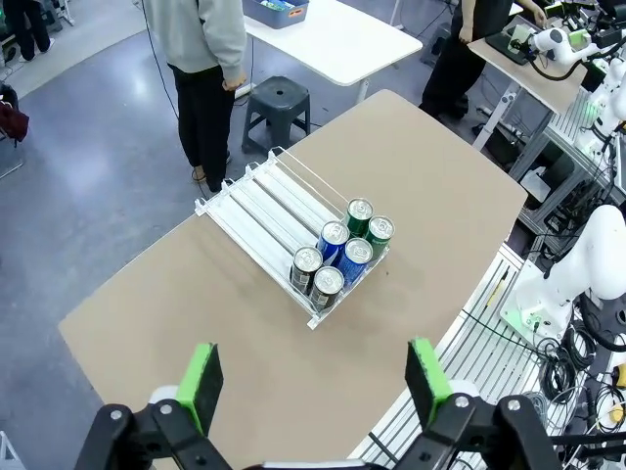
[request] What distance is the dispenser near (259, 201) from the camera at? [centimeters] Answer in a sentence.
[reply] Relative to the camera, the dispenser near (259, 201) sits at a depth of 81 cm.
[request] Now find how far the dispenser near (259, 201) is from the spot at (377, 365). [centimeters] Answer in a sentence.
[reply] The direct distance between the spot at (377, 365) and the dispenser near (259, 201) works out to 45 cm.
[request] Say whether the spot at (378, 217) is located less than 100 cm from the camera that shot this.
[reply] yes
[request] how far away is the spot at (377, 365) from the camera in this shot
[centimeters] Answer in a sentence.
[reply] In camera coordinates, the spot at (377, 365) has a depth of 67 cm.
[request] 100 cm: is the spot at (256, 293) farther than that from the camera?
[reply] no
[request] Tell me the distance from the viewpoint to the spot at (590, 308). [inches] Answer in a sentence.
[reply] The depth of the spot at (590, 308) is 71 in.
